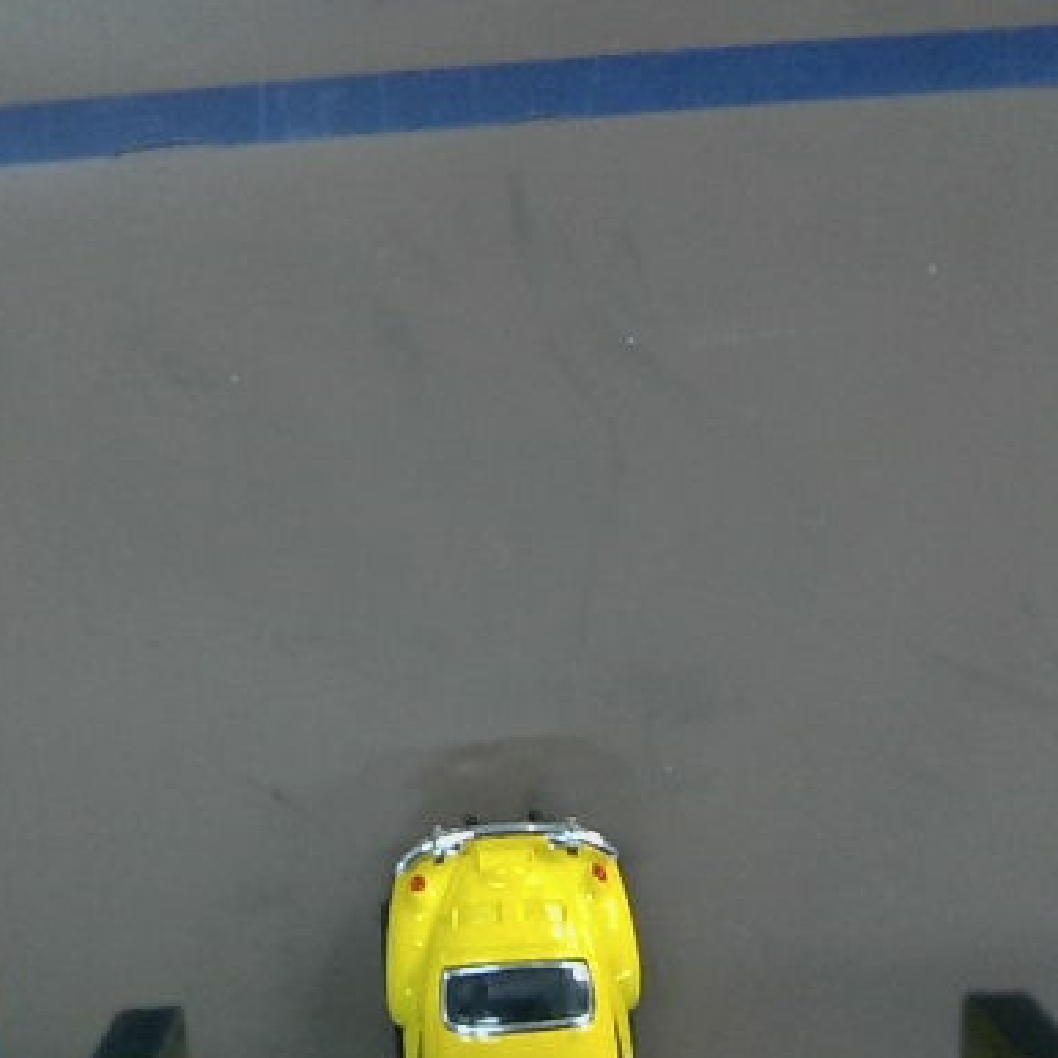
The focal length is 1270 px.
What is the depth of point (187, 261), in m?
0.224
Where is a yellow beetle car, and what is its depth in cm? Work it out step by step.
Position in the image: (511, 933)
Edges: (399, 1030), (629, 1022)
Size in the image = sqrt((629 - 399)^2 + (1030 - 1022)^2) = 230 px
Actual size ≈ 4.1 cm
Depth = focal length * actual size / size in the image = 1270 * 4.1 / 230 = 22.6 cm
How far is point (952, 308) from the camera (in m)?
0.228
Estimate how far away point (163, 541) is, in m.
0.234
